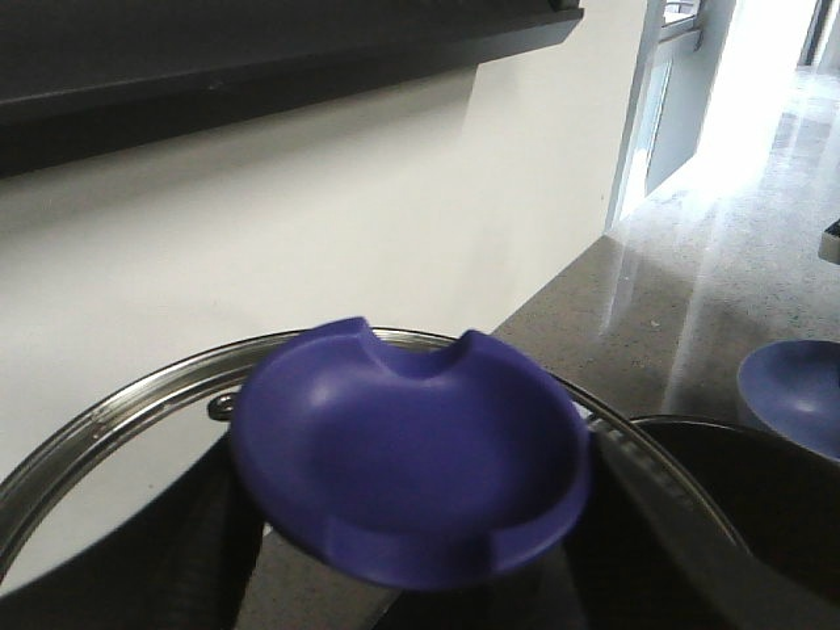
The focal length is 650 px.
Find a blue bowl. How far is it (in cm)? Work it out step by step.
Position in the image: (424, 471)
Edge pixels: (231, 437), (588, 475)
Apparent size = sqrt((588 - 231)^2 + (475 - 437)^2) = 359 px
Actual size: about 5.6 cm
Depth = focal length * actual size / apparent size = 650 * 5.6 / 359 = 10.1 cm
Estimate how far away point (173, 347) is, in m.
0.330
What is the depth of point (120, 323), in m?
0.299
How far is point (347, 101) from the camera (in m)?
0.383
